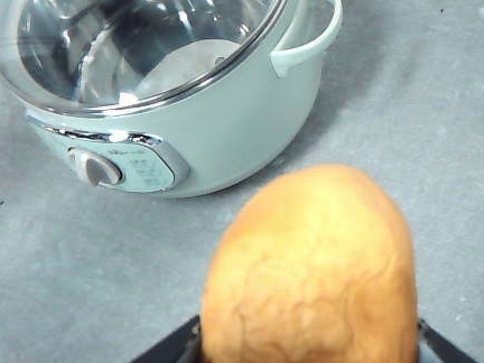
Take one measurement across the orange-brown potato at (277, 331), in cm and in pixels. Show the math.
True size ≈ 4.6 cm
Edge pixels: (202, 327), (416, 341)
Apparent size = √((416 - 202)² + (341 - 327)²) = 214 px
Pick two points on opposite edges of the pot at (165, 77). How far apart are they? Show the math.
True size ≈ 23.5 cm
Edge pixels: (2, 80), (319, 80)
Apparent size = 319 - 2 = 317 px
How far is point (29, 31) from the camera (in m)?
0.397
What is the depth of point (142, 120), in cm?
33.7
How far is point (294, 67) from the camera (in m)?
0.373
